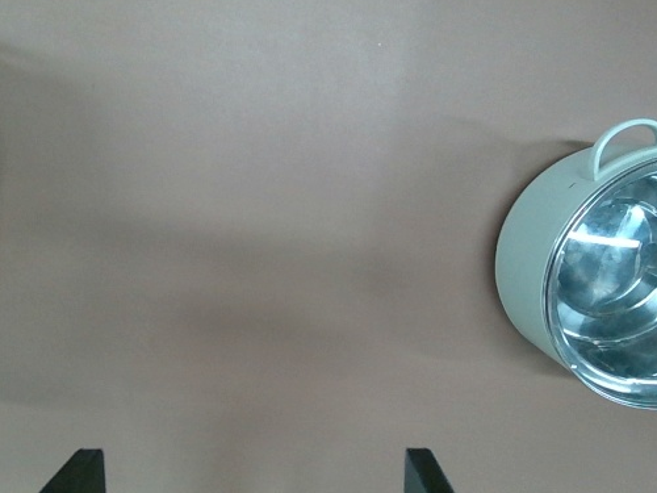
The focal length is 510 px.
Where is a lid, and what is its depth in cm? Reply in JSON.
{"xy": [623, 308], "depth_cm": 56.4}
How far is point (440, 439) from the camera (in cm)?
65.2
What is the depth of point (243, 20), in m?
0.529
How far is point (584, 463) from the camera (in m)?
0.662
